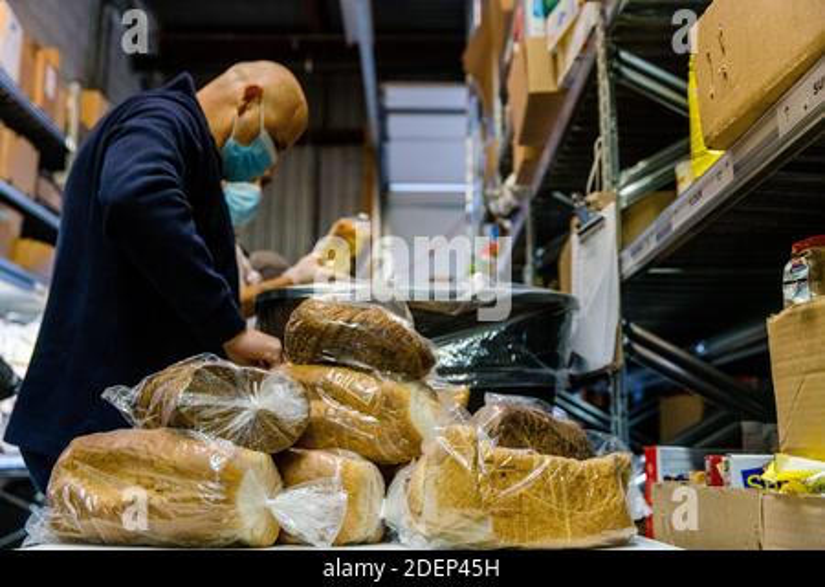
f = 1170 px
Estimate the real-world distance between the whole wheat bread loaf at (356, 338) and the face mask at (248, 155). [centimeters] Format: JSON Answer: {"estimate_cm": 86.8}
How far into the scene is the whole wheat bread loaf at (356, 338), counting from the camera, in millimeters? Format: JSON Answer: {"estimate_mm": 1731}
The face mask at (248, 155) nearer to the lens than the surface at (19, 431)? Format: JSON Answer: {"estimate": false}
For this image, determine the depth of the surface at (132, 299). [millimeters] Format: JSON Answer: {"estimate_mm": 2077}
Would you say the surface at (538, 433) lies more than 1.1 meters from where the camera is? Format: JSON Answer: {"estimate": true}
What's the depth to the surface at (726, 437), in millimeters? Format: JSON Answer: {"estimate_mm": 2708}
